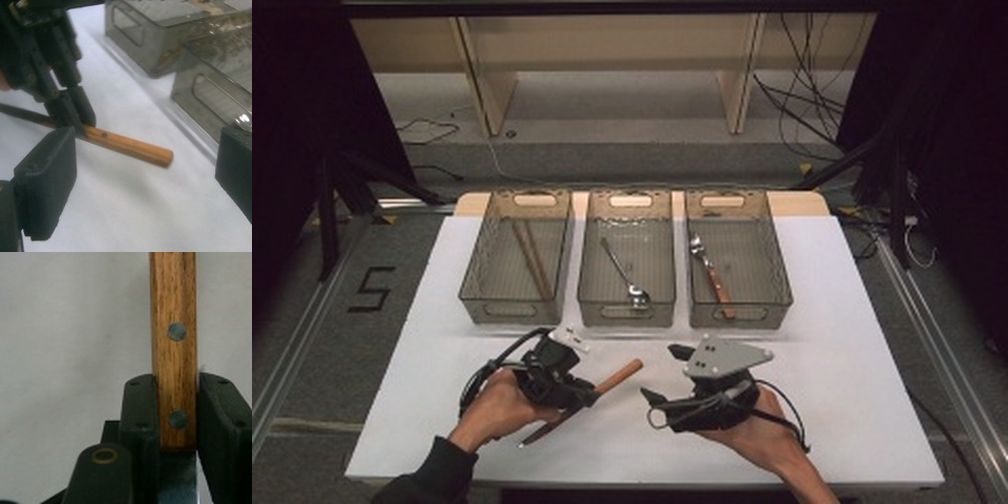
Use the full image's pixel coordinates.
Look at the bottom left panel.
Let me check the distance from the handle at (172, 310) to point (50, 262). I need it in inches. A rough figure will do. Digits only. 3
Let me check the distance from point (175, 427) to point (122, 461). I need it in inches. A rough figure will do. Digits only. 1
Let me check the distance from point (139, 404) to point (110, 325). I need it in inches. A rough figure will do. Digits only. 3
